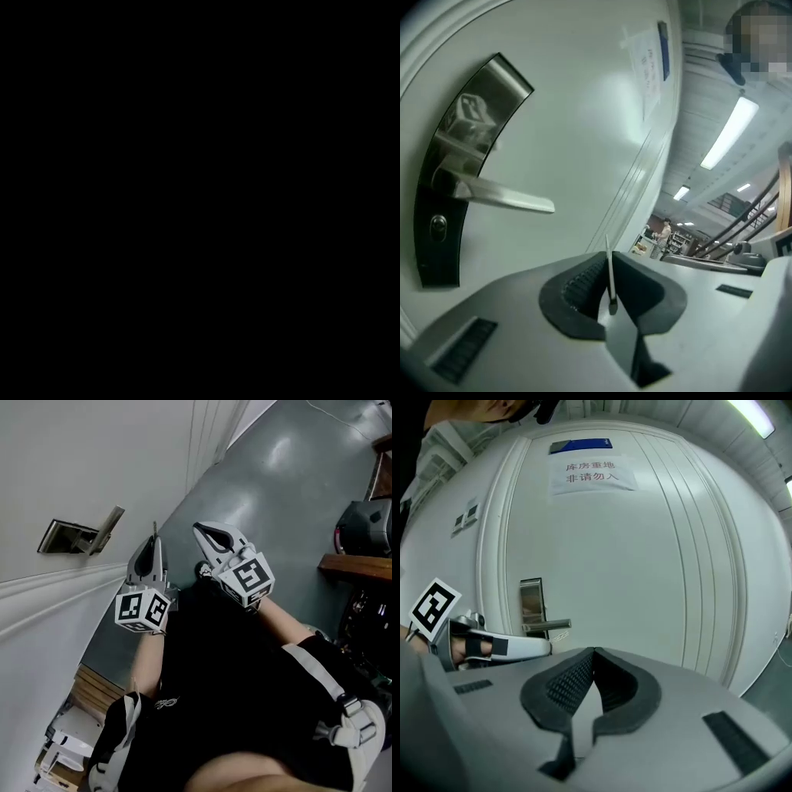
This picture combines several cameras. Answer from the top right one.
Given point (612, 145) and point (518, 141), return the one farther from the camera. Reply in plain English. Seen from the camera, of point (612, 145) and point (518, 141) the further one is point (612, 145).
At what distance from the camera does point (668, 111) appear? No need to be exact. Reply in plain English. The picture puts point (668, 111) at a depth of 26 in.
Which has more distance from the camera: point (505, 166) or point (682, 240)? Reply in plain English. In this photo, of point (682, 240) and point (505, 166), the more distant one is point (682, 240).
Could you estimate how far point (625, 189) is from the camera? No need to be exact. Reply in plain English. Point (625, 189) appears at a camera distance of 23 in.
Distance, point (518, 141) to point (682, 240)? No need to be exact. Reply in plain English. The distance of point (518, 141) from point (682, 240) is about 225 in.
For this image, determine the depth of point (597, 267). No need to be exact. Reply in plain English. Looking through the camera, point (597, 267) is about 4 in away.
